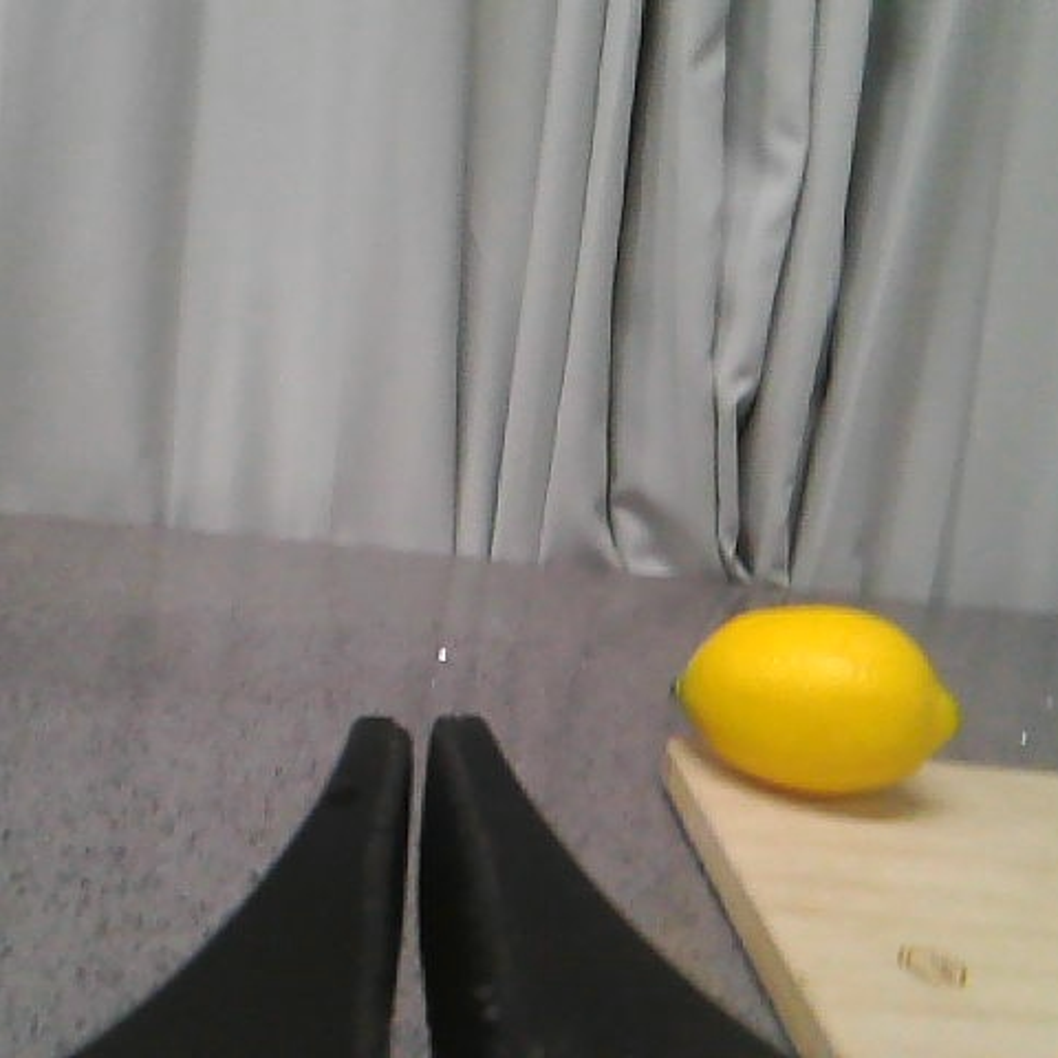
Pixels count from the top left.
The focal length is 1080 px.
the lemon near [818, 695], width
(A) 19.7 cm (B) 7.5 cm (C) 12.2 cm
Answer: B
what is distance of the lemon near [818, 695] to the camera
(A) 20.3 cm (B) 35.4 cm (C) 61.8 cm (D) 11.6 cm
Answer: B
